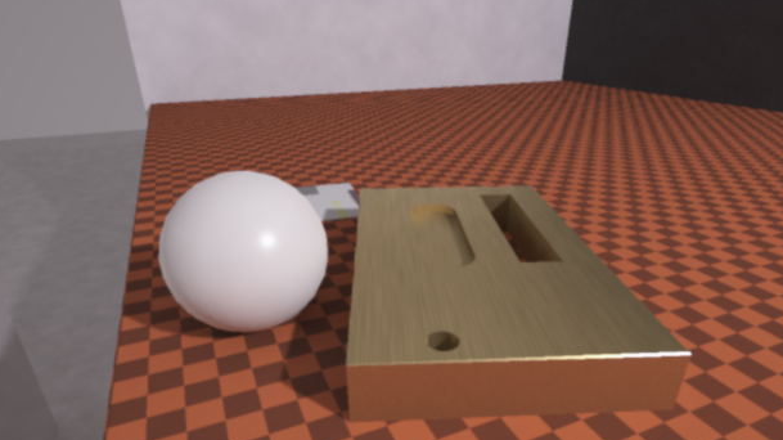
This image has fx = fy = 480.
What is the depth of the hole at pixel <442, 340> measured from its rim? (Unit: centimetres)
0.8

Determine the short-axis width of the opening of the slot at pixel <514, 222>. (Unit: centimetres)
2.2

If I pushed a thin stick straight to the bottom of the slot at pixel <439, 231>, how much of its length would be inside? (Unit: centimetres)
0.5

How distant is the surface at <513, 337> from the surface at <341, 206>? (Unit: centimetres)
23.7

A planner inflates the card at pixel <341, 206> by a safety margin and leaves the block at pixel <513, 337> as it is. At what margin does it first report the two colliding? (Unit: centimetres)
1.3

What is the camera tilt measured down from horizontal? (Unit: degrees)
21

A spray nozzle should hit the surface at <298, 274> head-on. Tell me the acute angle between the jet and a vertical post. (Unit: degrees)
90

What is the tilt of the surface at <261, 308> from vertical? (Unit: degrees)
17

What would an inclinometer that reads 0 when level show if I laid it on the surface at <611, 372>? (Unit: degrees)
90

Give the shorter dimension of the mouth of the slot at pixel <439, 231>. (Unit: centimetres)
2.9

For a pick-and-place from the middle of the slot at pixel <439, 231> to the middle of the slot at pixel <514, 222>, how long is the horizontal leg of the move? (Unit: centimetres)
4.7

